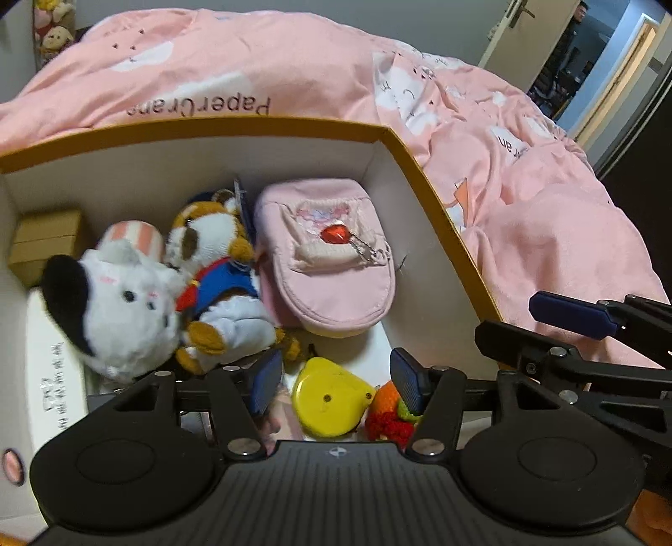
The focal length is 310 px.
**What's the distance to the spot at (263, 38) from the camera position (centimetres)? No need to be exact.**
32 centimetres

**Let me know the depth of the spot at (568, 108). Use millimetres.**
2260 millimetres

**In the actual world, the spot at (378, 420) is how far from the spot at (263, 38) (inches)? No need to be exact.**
18 inches

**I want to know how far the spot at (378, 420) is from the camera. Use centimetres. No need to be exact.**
19 centimetres

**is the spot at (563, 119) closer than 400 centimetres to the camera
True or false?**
true

